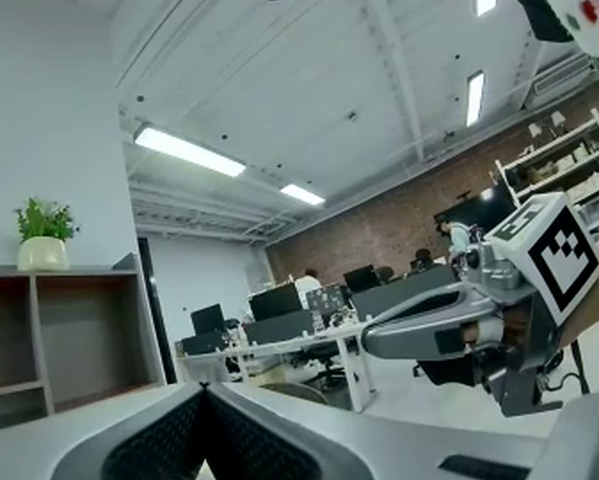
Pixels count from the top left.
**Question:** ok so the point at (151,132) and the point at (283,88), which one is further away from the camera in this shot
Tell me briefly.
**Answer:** I'd go with the point at (283,88).

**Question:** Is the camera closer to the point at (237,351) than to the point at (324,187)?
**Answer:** yes

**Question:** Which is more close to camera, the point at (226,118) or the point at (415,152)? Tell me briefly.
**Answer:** The point at (226,118) is nearer.

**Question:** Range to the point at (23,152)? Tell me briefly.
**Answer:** 1.6 feet, roughly.

